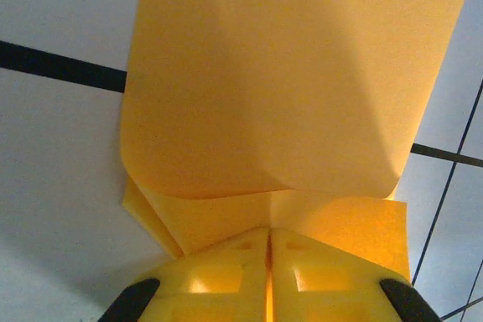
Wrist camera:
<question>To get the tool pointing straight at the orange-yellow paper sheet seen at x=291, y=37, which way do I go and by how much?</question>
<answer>right: 0.6 centimeters, up: 5.5 centimeters</answer>
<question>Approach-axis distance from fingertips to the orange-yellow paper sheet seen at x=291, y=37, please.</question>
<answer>1.4 centimeters</answer>
